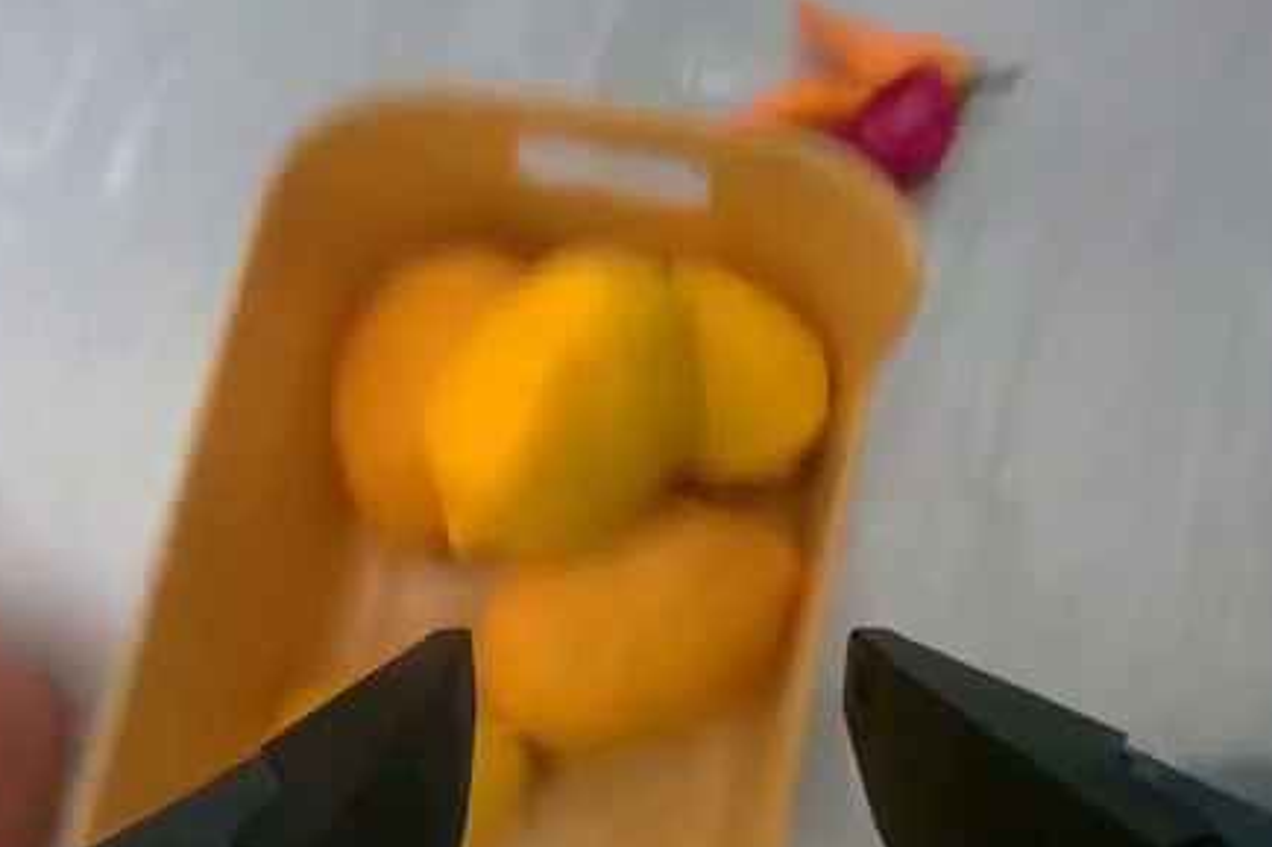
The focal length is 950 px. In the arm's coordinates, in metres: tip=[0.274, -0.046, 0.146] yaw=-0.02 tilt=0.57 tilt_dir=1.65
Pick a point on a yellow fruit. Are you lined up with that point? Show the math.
Yellow fruit: at (570, 400)
Where the gripper would land: (652, 708)
Gap right in the picture ≈ -0.015 m
Gap up in the picture ≈ 0.059 m
Picture right, in the arm's axes = (cos(yaw), sin(yaw)) = (cos(-0.02), sin(-0.02)) = (1.000, -0.020)
Picture up, in the arm's axes = (-sin(yaw), cos(yaw)) = (0.020, 1.000)
Move = gap right * picture right + gap up * picture up = -0.015 * (1.000, -0.020) + 0.059 * (0.020, 1.000) = (-0.014, 0.059) m
New position = tip + move = (0.274, -0.046) + (-0.014, 0.059) = (0.260, 0.013) m
Length of the move = sqrt((-0.014)^2 + 0.059^2) = 0.061 m
Lined up (within 0.02 m)? 0.061 >= 0.02, so no
